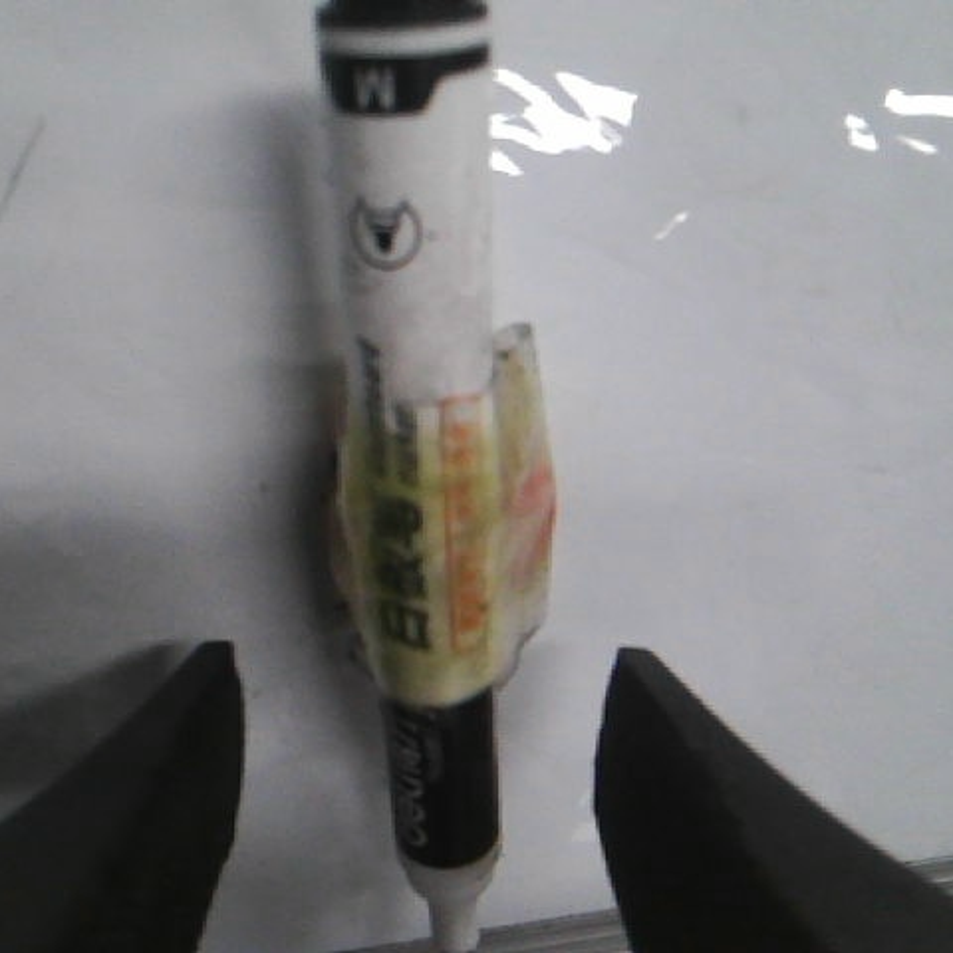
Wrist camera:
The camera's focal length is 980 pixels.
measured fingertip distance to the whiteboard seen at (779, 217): 75 millimeters
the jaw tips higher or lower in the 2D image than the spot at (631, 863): higher
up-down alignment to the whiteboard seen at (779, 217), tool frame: up 54 millimeters
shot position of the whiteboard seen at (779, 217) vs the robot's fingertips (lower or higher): higher
